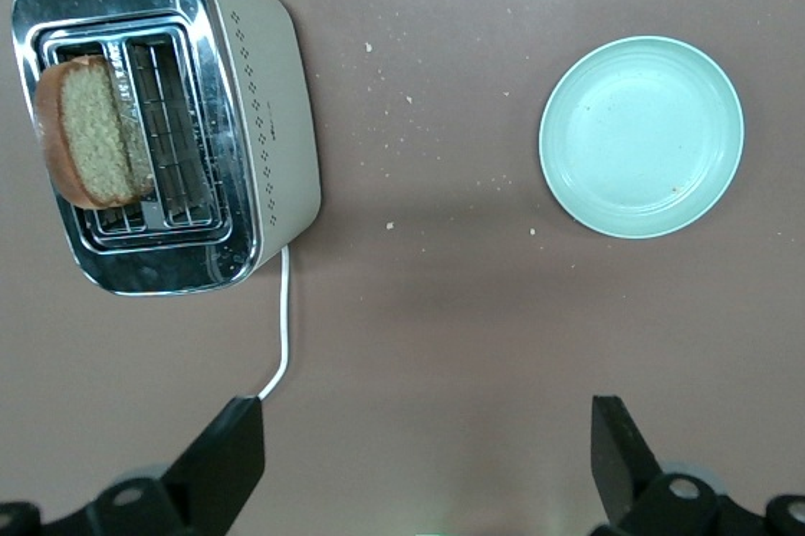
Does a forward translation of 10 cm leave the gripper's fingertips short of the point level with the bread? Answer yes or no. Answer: yes
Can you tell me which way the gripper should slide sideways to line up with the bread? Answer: left
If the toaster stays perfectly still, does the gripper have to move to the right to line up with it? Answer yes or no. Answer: no
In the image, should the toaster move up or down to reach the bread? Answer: down
